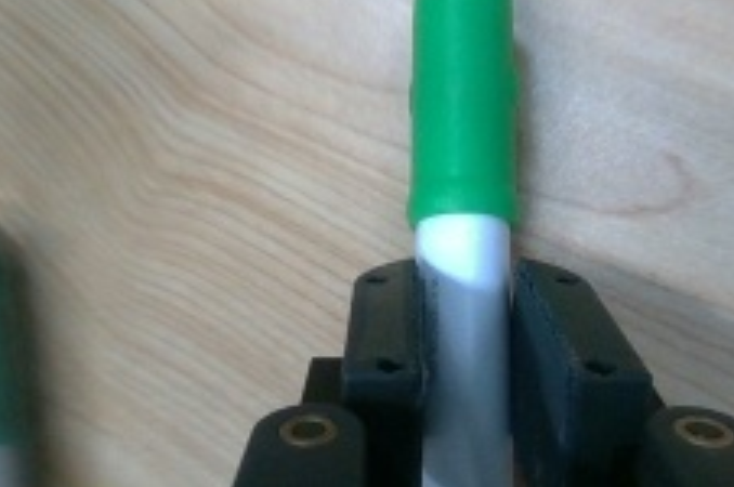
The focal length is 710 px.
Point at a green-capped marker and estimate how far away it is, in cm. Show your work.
Location: (462, 82)
Endpoints: (410, 87), (518, 87)
Apparent span = 518 - 410 = 108 px
Real span ≈ 1.5 cm
Distance from the camera = focal length * real span / apparent span = 710 * 1.5 / 108 = 9.9 cm
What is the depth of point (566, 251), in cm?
11.8
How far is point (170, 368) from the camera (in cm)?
13.7
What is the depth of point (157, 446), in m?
0.13
